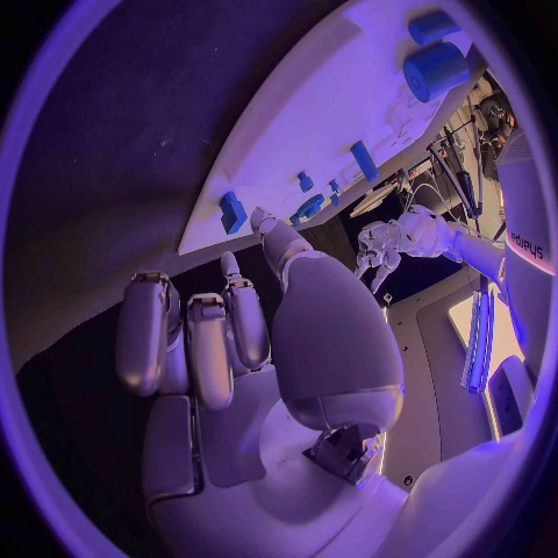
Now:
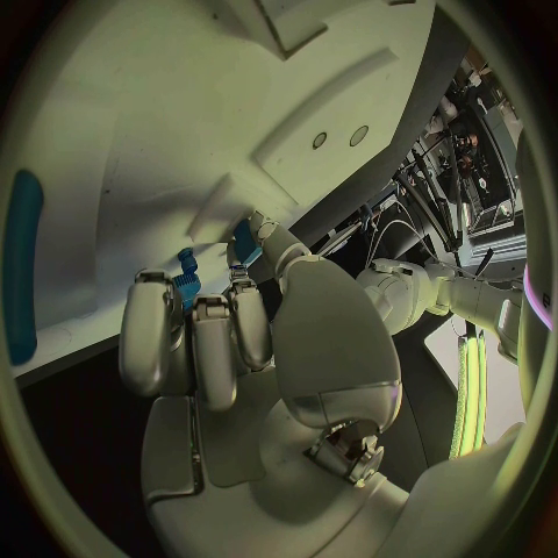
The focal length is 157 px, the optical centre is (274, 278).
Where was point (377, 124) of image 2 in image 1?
[415, 135]
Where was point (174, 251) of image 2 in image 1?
[332, 179]
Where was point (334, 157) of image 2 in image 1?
[395, 148]
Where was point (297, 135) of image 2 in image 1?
[388, 144]
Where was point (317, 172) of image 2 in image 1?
[387, 154]
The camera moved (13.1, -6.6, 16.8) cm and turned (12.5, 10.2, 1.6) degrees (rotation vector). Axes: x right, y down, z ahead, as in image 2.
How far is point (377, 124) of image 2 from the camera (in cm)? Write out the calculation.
Same point in image 1: (415, 135)
Lens distortion: too large to triangulate
Depth ~ 9.8 cm
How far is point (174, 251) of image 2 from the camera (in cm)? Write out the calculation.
Same point in image 1: (332, 179)
Lens distortion: too large to triangulate
Depth ~ 11.1 cm
